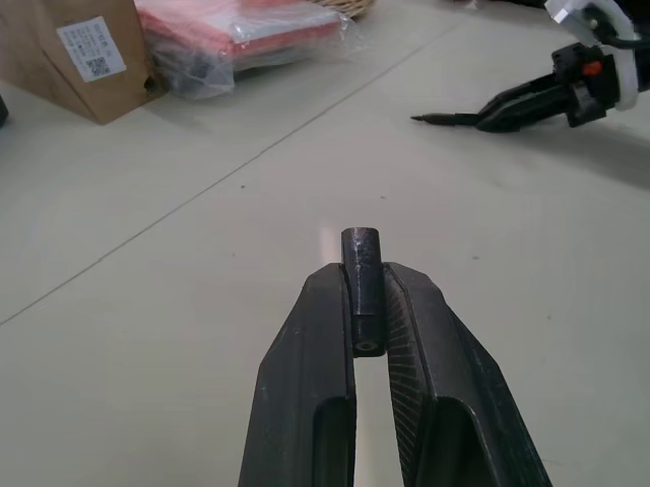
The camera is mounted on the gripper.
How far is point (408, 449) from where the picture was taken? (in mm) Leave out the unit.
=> 67
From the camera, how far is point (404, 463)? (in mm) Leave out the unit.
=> 70
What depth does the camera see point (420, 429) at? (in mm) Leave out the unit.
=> 62
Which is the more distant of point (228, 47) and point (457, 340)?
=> point (228, 47)
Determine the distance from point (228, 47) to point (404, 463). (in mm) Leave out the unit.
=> 378
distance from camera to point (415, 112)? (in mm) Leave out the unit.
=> 398
